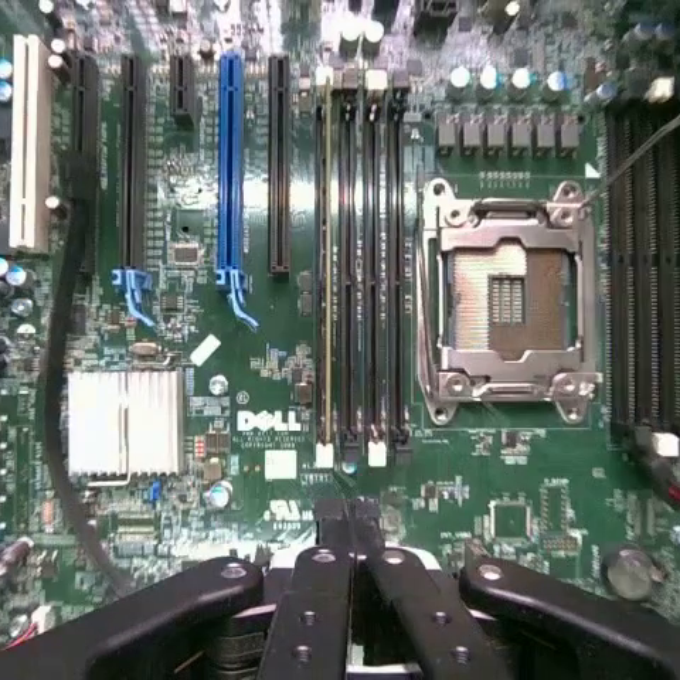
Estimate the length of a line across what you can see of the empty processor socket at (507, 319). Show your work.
Physical size ≈ 8.4 cm
Endpoints: (506, 199), (508, 402)
Size in pixels = sqrt((508 - 506)^2 + (402 - 199)^2) = 203 px
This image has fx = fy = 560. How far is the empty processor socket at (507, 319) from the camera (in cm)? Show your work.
Distance from the camera = focal length * physical size / size in pixels = 560 * 8.4 / 203 = 23.2 cm
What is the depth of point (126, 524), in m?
0.230
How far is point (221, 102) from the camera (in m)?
0.229
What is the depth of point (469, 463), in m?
0.234
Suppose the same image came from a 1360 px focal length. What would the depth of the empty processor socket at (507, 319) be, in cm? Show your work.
Distance from the camera = focal length * physical size / size in pixels = 1360 * 8.4 / 203 = 56.3 cm
